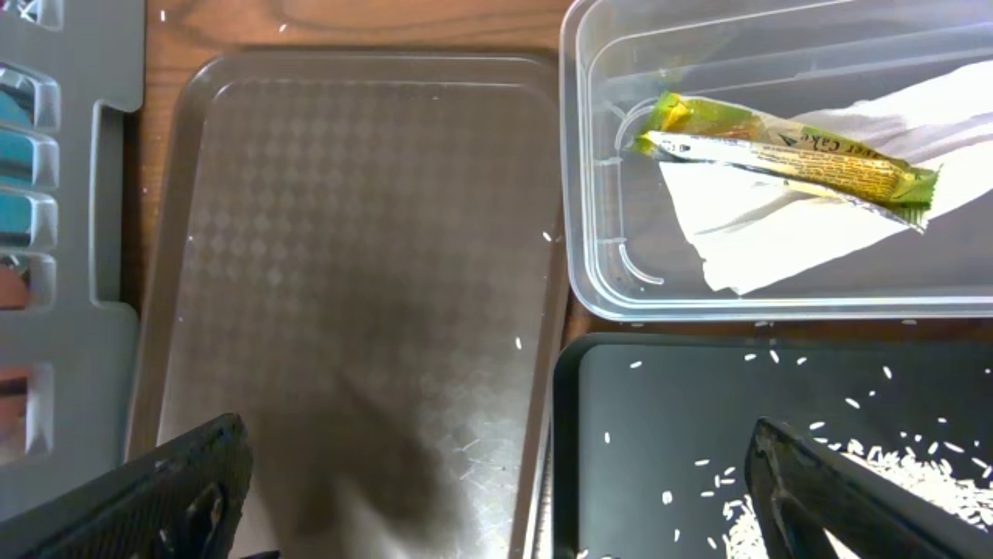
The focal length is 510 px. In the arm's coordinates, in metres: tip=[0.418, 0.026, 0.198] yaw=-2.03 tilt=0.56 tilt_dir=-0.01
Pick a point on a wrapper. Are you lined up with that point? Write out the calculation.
Wrapper: pixel (784, 148)
Going straight down, the gripper lands at: (586, 364)
Offset right in the image ~ 0.098 m
Offset up in the image ~ 0.110 m
Image right, in the arm's axes = (cos(yaw), sin(yaw)) = (cos(-2.03), sin(-2.03)) = (-0.443, -0.896)
Image up, in the arm's axes = (-sin(yaw), cos(yaw)) = (0.896, -0.443)
Move = offset right * image right + offset up * image up = 0.098 * (-0.443, -0.896) + 0.110 * (0.896, -0.443) = (0.055, -0.137) m
Target = tip + move = (0.418, 0.026) + (0.055, -0.137) = (0.473, -0.111) m
Distance to move = sqrt(0.055**2 + (-0.137)**2) = 0.148 m
Lined up (within 0.02 m)? 0.148 >= 0.02, so no
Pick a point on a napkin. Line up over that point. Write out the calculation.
Napkin: pixel (745, 233)
Going straight down, the gripper lands at: (586, 364)
Offset right in the image ~ 0.081 m
Offset up in the image ~ 0.070 m
Image right, in the arm's axes = (cos(yaw), sin(yaw)) = (cos(-2.03), sin(-2.03)) = (-0.443, -0.896)
Image up, in the arm's axes = (-sin(yaw), cos(yaw)) = (0.896, -0.443)
Move = offset right * image right + offset up * image up = 0.081 * (-0.443, -0.896) + 0.070 * (0.896, -0.443) = (0.027, -0.104) m
Target = tip + move = (0.418, 0.026) + (0.027, -0.104) = (0.445, -0.078) m
Distance to move = sqrt(0.027**2 + (-0.104)**2) = 0.107 m
Lined up already (within 0.02 m)? 0.107 >= 0.02, so no
